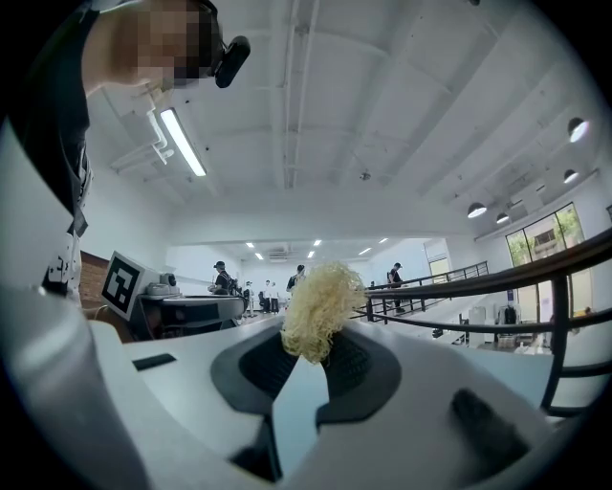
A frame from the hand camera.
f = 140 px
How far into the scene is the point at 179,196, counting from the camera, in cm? 273.8 centimetres
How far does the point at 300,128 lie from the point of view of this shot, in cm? 194.8 centimetres
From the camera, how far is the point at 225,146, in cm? 213.8 centimetres
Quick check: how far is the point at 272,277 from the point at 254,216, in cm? 301.0 centimetres
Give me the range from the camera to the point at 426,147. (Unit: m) 2.420 metres
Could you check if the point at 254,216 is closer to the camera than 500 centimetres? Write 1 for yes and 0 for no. 1
